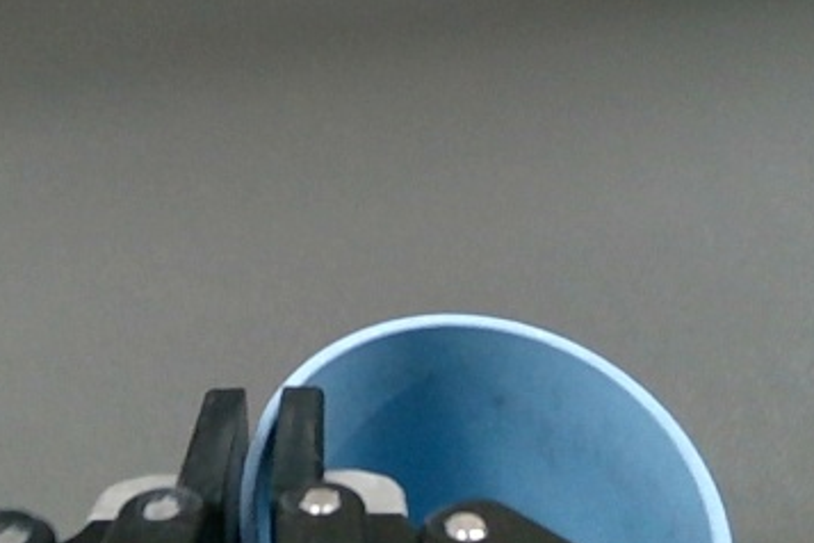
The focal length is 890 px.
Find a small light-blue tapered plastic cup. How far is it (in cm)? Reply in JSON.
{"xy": [468, 409], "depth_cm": 17.9}
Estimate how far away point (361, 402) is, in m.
0.175
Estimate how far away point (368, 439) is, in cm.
17.9
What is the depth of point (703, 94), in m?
0.367
